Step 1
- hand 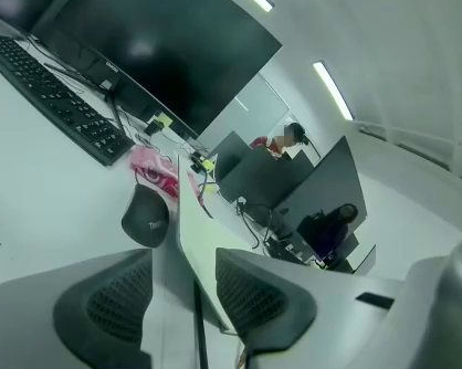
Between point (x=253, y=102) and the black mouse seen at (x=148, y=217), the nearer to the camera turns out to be the black mouse seen at (x=148, y=217).
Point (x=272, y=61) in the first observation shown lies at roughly 2.99m from the camera.
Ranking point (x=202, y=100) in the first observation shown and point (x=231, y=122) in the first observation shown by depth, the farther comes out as point (x=231, y=122) in the first observation shown.
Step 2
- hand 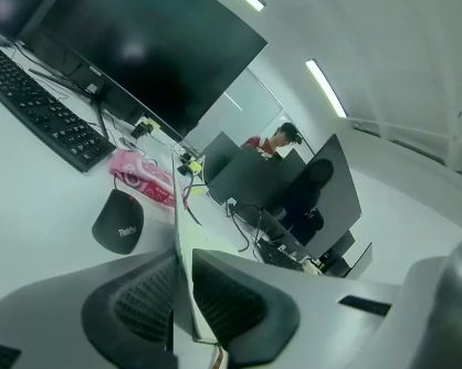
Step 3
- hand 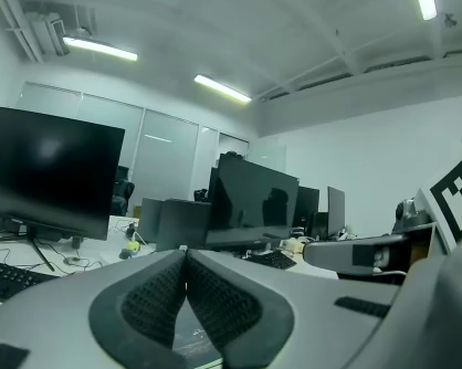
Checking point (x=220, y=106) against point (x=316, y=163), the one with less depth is point (x=316, y=163).
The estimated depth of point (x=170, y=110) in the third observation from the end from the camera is 0.40m.
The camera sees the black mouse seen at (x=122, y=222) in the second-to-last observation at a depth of 0.16m.
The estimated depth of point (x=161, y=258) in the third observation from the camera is 0.10m.
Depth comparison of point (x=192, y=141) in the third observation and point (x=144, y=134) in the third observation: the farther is point (x=192, y=141) in the third observation.
